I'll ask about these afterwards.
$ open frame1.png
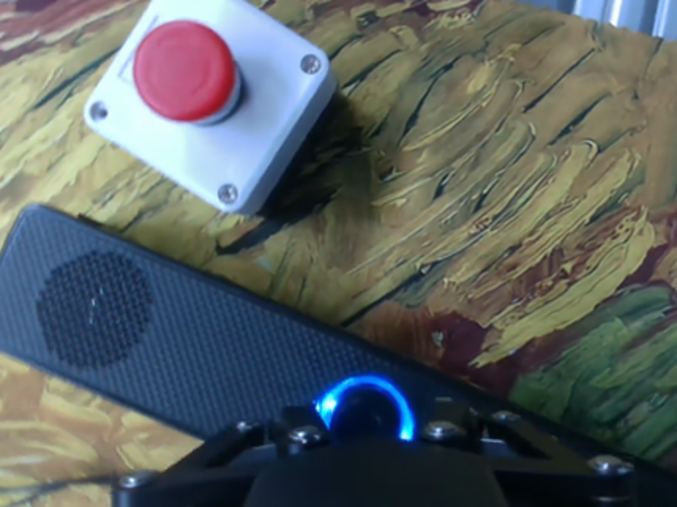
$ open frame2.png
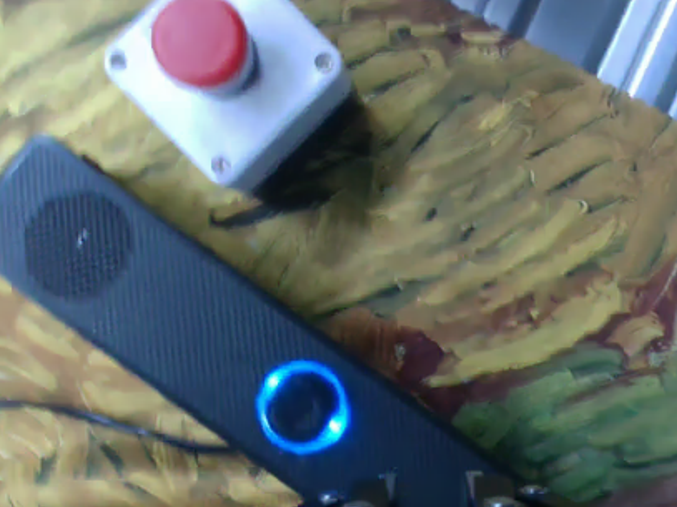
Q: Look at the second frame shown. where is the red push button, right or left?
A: Left.
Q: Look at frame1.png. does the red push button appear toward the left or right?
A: Left.
